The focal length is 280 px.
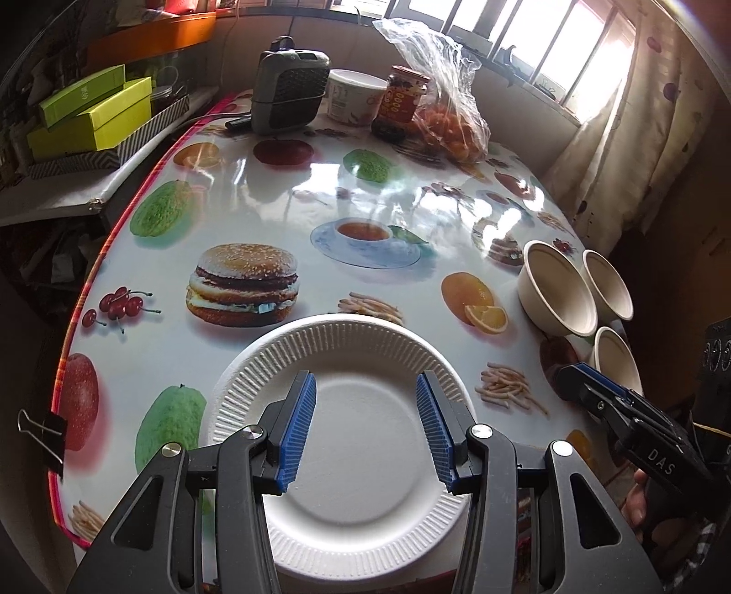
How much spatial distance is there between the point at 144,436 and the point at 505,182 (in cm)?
65.9

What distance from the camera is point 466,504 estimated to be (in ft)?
0.53

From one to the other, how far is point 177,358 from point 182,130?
0.44 metres

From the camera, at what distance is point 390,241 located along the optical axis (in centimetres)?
28.2

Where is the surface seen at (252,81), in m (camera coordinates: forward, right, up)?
(0.474, -0.266, 0.543)

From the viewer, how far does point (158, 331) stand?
173 mm

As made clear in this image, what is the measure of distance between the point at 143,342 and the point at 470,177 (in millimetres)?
516

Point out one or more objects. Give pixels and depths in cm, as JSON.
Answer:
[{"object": "white ribbed paper plate", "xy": [338, 338], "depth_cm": 17.7}]

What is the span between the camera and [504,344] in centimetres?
25.2

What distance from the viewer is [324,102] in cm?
46.3

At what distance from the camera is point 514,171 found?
0.52 metres

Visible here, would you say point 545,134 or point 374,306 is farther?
point 545,134

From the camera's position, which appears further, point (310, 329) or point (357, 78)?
point (357, 78)

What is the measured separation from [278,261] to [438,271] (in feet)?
0.51

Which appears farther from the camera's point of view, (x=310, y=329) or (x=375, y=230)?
(x=375, y=230)

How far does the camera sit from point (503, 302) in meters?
0.28

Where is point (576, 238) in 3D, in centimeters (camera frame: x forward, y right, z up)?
(43.3, 42.6, 13.8)

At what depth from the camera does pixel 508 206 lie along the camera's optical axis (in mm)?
417
